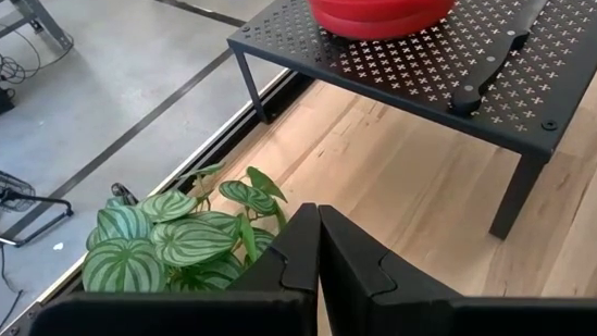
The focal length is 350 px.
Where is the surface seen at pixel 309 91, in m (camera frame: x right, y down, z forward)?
(0.015, -0.110, 0.512)

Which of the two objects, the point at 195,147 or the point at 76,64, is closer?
the point at 195,147

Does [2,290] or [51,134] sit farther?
[51,134]

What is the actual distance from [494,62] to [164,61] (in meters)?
2.31

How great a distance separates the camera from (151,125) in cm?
187.4

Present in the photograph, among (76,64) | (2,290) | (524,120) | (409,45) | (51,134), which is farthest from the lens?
(76,64)

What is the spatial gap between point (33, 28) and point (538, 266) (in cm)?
348.2

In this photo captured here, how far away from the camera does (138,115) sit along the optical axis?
76.48 inches

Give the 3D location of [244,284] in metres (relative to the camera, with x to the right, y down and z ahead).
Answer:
(-0.010, 0.020, 0.061)

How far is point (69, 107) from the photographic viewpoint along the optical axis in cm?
211.8

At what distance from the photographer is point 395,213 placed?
0.38m

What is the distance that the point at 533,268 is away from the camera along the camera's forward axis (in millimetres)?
323

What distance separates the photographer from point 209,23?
2.46 m

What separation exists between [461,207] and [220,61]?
2001 millimetres

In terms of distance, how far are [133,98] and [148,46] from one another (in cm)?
56.2

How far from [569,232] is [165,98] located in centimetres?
200.3

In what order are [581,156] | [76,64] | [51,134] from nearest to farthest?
[581,156] → [51,134] → [76,64]

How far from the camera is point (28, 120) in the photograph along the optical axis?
2.11 m

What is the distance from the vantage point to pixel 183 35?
241.1 centimetres

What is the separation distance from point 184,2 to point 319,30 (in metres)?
2.76

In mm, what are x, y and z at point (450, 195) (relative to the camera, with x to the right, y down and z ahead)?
(160, 29, 378)

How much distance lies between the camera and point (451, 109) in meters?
0.27

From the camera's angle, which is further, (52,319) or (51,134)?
(51,134)
